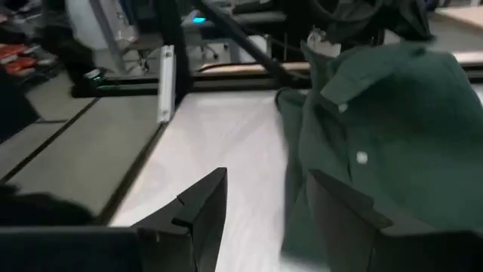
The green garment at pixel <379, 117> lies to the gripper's right.
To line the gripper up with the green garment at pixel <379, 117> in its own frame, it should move 16.8 centimetres to the right and 3.1 centimetres down.
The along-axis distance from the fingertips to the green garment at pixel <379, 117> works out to 20.9 centimetres.
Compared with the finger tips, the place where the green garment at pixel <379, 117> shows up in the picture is higher.
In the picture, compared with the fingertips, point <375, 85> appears higher.
